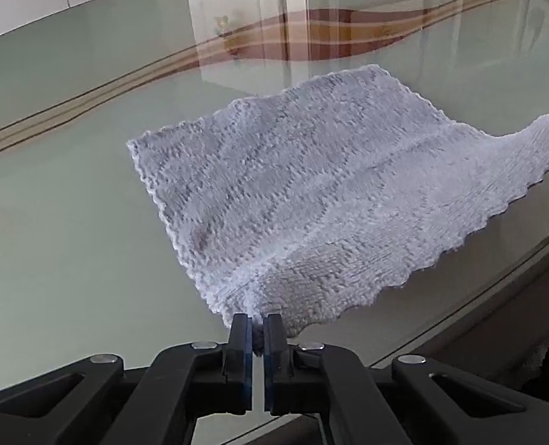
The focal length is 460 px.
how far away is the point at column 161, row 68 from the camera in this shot 16.9 inches
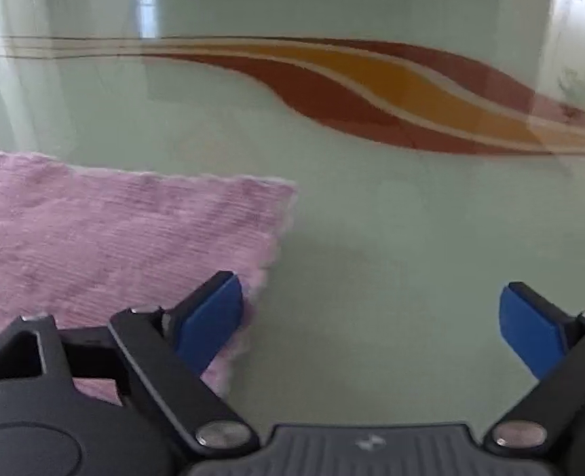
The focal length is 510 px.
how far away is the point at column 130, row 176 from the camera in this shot 8.0 inches
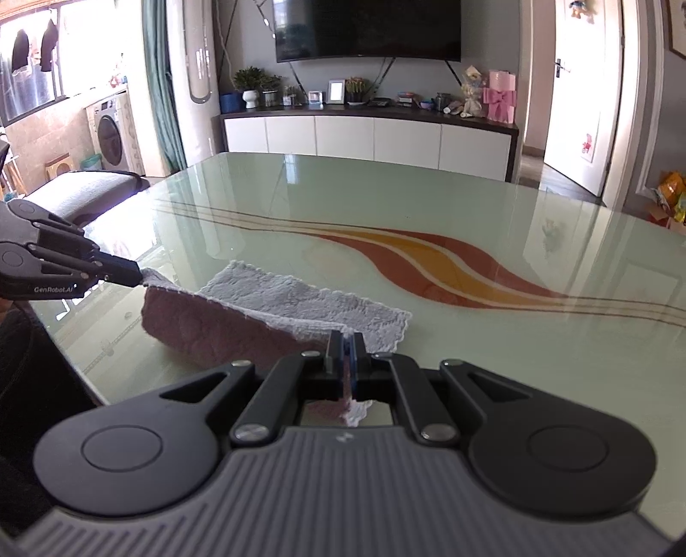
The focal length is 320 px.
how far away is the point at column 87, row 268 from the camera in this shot 7.4 inches
